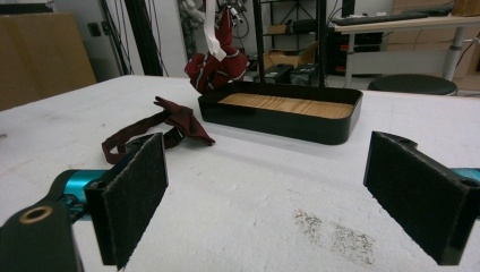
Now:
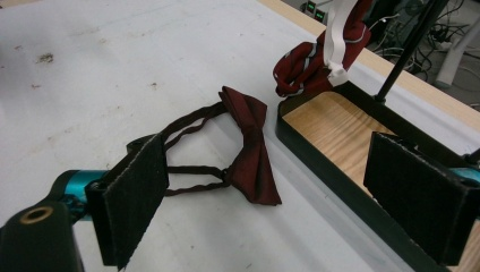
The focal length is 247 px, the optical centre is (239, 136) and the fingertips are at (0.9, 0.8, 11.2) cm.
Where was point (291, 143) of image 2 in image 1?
[215, 114]
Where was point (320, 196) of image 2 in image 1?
[243, 134]
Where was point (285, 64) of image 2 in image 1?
[190, 66]
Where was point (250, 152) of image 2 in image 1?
[183, 115]
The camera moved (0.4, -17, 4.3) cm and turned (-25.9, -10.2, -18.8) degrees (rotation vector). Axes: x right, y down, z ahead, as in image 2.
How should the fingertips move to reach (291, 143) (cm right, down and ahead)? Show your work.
Match in image 1: (215, 114)
Lens distortion: small
Corrected for the turn = (215, 114) rotated by (25.9, 10.2, 18.8) degrees = (289, -11)
Disparity in y = -11 - 143 = -154 px
Pixels from centre = -11 - 136 = -147 px
Depth = (focal length * move down - pixels from centre * move ahead) / disparity = (247 * (-17) - (-147) * 4.3) / (-154) = (-4199 - (-632.1)) / (-154) = -3566.9 / (-154) = 23.2 cm
Right of the camera = (x - centre x) * depth / focal length = (291 - 239) * 23.2 / 247 = 4.9 cm
Down from the camera = (y - centre y) * depth / focal length = (143 - 136) * 23.2 / 247 = 0.7 cm
Offset = (right, down, depth) - fingertips = (4.9, 0.7, 23.2) - (0.9, 0.8, 11.2) = (4.0, -0.1, 12.0) cm
Would closing now pinch that exact spot? no
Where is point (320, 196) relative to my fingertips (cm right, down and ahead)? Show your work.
Match in image 1: (243, 134)
Lens distortion: small
Corrected for the turn = (243, 134) rotated by (25.9, 10.2, 18.8) degrees = (311, 24)
Disparity in y = 24 - 196 = -172 px
Pixels from centre = 24 - 136 = -112 px
Depth = (focal length * move down - pixels from centre * move ahead) / disparity = (247 * (-17) - (-112) * 4.3) / (-172) = (-4199 - (-481.6)) / (-172) = -3717.4 / (-172) = 21.6 cm
Right of the camera = (x - centre x) * depth / focal length = (320 - 239) * 21.6 / 247 = 7.1 cm
Down from the camera = (y - centre y) * depth / focal length = (196 - 136) * 21.6 / 247 = 5.2 cm
Offset = (right, down, depth) - fingertips = (7.1, 5.2, 21.6) - (0.9, 0.8, 11.2) = (6.2, 4.4, 10.4) cm
Would closing now pinch that exact spot? no
